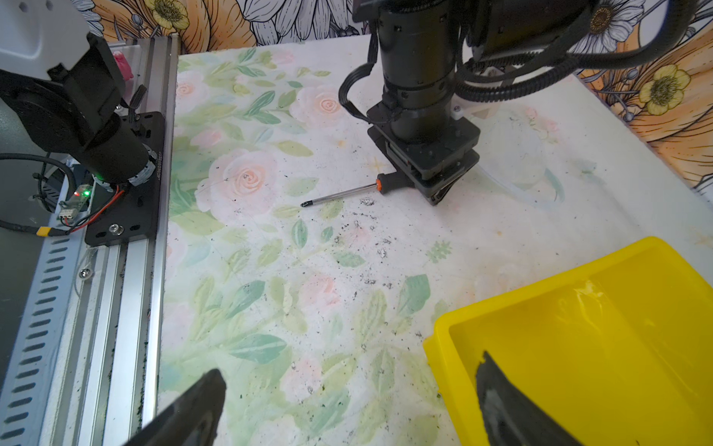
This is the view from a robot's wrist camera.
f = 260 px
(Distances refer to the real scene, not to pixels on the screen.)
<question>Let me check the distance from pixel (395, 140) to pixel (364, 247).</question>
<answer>roughly 11.7 cm</answer>
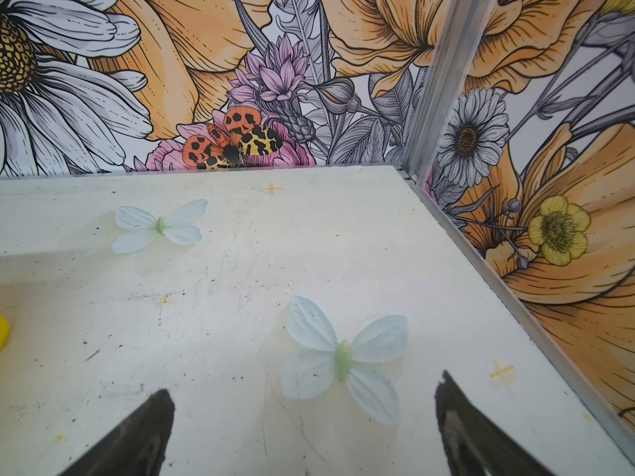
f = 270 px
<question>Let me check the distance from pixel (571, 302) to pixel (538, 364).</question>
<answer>roughly 10.1 cm</answer>
